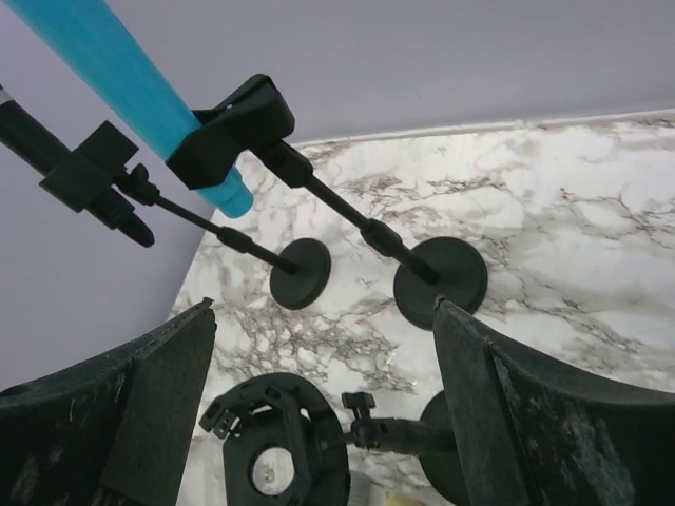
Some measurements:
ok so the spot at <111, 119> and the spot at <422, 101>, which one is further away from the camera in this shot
The spot at <111, 119>.
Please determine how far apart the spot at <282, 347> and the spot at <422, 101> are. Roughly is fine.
15 inches.
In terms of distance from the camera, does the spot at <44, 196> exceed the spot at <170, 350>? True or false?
True.
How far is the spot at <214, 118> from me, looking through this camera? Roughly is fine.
10 inches.
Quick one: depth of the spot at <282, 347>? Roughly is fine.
23 inches.
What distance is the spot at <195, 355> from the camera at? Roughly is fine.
5 inches.
